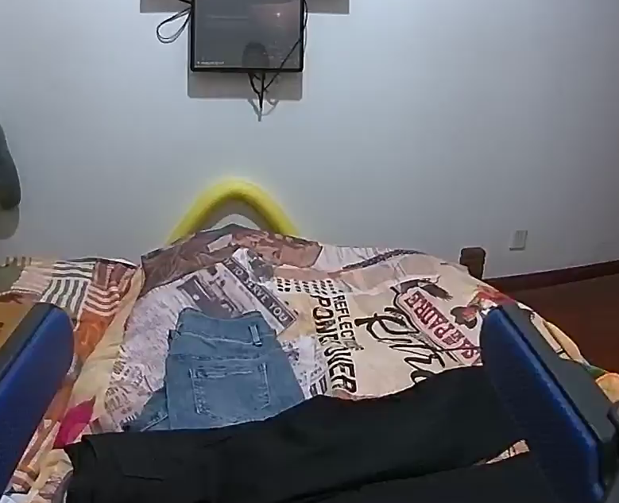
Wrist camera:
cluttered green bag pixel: No cluttered green bag in view
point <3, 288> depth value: 1.0m
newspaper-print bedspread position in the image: <377, 333>
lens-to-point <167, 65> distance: 1.6m
